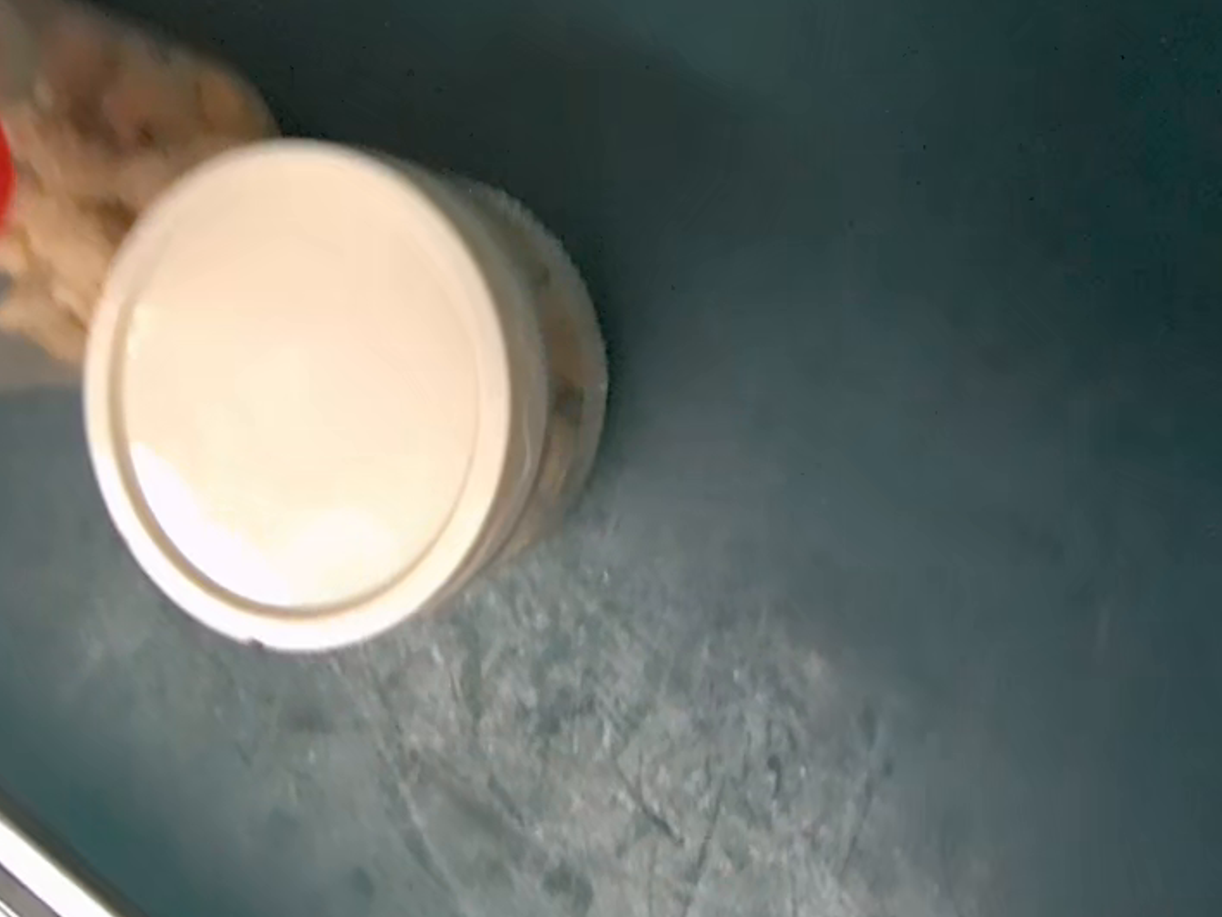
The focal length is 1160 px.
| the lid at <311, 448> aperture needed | 0.080 metres. |
